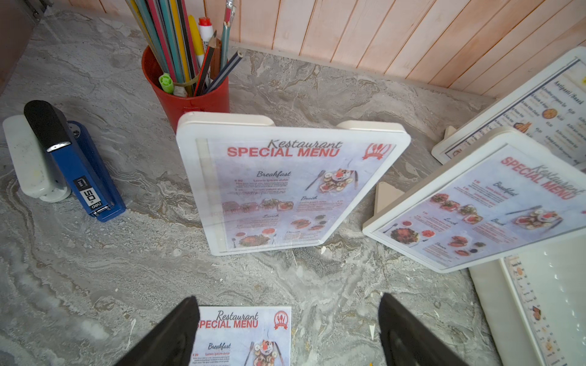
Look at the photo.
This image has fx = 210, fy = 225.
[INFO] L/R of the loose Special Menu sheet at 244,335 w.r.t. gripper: left
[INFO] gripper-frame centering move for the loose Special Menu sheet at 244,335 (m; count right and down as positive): [-0.057, 0.195]
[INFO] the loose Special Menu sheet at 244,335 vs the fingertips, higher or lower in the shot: lower
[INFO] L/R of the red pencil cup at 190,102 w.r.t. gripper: left
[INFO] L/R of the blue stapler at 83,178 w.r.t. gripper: left
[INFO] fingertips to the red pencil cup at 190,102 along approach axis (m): 0.185
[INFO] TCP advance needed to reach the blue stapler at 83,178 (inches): 6.3
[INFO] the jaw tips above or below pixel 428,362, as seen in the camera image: above
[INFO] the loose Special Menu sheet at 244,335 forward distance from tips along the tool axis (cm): 9.5
